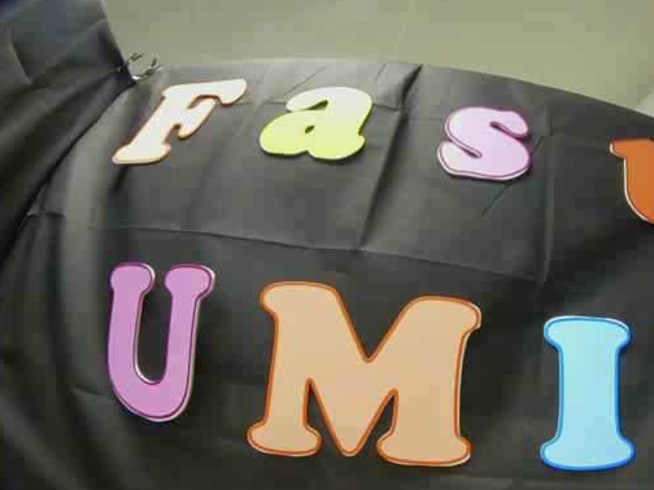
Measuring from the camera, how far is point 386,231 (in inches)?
26.49

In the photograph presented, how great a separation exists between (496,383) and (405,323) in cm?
17.6

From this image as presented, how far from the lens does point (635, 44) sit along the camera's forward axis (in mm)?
1648

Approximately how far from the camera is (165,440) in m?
0.65

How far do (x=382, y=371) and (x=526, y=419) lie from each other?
9.49 inches

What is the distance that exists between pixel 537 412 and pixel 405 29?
2.25 m

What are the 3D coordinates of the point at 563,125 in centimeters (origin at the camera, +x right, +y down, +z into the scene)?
(45.0, -30.8, 73.1)

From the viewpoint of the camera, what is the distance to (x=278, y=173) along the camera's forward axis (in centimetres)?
76.7

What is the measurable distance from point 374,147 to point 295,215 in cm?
19.7

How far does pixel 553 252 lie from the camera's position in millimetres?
611

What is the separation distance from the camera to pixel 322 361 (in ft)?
2.04

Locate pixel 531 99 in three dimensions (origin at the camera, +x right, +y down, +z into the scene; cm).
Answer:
(38.6, -37.1, 75.7)

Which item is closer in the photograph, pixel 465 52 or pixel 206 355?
pixel 206 355

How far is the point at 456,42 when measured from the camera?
203.8 cm

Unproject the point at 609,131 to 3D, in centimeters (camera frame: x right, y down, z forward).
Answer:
(57.0, -32.1, 73.0)

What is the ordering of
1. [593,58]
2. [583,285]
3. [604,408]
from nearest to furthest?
1. [604,408]
2. [583,285]
3. [593,58]

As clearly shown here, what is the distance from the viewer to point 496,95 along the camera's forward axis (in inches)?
30.21

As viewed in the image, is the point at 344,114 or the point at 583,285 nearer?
the point at 583,285

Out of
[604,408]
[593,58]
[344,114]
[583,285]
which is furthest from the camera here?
[593,58]

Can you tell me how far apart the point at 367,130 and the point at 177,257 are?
16.96 inches

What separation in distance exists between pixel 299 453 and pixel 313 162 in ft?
1.83

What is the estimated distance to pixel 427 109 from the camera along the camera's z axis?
767 mm

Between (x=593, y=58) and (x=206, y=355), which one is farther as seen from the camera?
(x=593, y=58)
